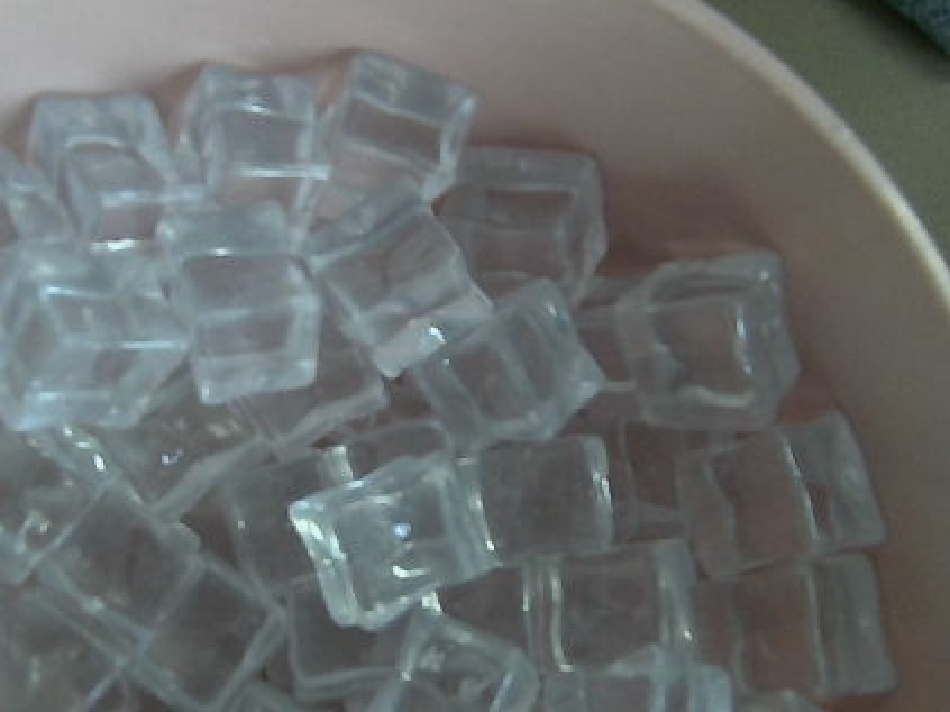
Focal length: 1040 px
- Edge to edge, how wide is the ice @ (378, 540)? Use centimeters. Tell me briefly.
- Around 2.2 cm, I'd say.
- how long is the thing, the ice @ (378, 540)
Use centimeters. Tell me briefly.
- Roughly 3.0 cm at its longest.
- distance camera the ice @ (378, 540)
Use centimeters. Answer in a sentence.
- The ice @ (378, 540) sits about 17.2 cm away.
